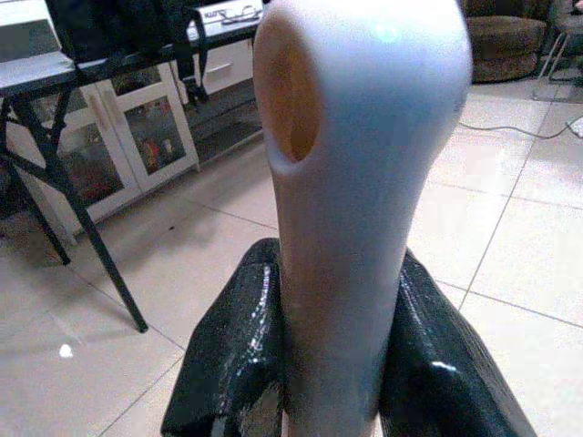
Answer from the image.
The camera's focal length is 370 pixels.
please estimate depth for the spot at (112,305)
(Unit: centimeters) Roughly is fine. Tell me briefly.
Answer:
Estimated at 107 cm.
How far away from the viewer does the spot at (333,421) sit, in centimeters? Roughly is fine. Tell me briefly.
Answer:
7 cm from the camera.
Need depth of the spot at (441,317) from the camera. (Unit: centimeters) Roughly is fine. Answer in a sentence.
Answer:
The depth is 6 cm.
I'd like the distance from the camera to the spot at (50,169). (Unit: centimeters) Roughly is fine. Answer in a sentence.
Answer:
It's about 77 cm away.
